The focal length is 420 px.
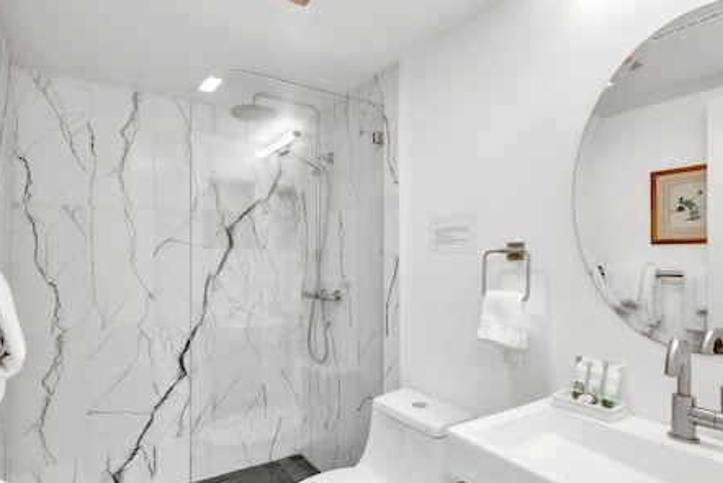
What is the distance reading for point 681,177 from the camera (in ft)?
4.17

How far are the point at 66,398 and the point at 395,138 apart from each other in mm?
2177

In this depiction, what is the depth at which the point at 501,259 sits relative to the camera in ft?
5.45

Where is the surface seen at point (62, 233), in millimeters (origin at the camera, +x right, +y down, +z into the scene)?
(-1577, -42, 2066)

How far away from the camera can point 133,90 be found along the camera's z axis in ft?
7.55

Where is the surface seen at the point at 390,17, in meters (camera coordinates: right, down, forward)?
(0.10, -0.90, 1.76)

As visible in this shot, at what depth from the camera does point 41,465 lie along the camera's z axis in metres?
1.95

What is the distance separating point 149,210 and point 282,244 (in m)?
0.85

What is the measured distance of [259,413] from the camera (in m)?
2.06

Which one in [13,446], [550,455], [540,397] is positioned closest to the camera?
[550,455]

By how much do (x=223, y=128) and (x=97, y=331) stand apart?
1291mm

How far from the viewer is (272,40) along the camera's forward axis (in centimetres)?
190

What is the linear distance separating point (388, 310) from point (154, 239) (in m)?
1.39

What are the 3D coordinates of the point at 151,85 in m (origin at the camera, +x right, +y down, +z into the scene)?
(-1.18, -0.86, 2.26)

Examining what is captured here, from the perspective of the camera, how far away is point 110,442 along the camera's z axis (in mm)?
2130

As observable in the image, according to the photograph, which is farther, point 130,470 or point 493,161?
point 130,470

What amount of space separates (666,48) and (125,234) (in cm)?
243

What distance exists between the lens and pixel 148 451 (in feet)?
7.32

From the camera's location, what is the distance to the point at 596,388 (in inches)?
52.3

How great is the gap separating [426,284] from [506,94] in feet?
2.76

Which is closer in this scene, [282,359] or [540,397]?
[540,397]

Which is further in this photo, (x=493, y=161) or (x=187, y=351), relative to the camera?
(x=187, y=351)

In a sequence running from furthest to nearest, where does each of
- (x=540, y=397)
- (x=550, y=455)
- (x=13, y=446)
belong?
(x=13, y=446), (x=540, y=397), (x=550, y=455)
